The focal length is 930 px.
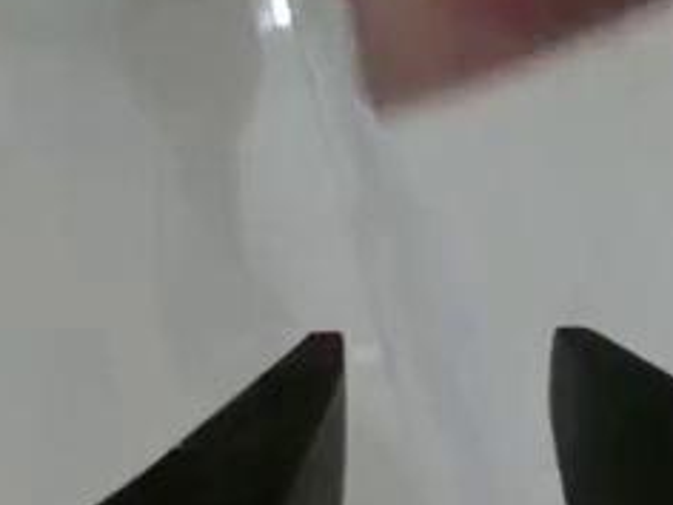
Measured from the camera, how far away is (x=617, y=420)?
83 millimetres

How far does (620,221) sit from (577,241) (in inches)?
0.69

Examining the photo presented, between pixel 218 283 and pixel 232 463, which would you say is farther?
pixel 218 283

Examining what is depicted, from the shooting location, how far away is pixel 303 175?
325mm

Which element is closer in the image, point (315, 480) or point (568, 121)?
point (315, 480)

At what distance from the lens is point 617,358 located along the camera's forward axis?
9.5cm

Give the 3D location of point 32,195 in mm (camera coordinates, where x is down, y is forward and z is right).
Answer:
(-21, 327, -107)

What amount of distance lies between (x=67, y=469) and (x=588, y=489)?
0.18 m

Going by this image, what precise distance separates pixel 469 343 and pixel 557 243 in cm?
5.1

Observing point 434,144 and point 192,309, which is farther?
point 434,144

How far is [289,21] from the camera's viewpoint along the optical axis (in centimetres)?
40.5

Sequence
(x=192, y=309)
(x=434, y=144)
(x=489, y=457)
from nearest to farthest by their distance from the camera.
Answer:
(x=489, y=457) → (x=192, y=309) → (x=434, y=144)

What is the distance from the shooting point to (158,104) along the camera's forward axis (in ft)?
1.19

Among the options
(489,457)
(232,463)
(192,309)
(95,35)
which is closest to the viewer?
(232,463)

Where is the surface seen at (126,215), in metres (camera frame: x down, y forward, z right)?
(-0.013, 0.316, -0.071)

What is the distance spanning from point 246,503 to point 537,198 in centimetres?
25.6

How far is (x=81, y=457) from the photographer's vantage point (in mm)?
244

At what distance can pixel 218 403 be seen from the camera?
25.4 centimetres

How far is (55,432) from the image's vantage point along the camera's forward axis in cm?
25.1

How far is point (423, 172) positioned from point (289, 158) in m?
0.05

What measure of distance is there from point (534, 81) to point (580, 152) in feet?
0.16

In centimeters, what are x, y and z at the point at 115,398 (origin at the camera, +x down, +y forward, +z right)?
(4.0, 25.9, -6.1)

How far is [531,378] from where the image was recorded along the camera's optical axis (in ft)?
0.83
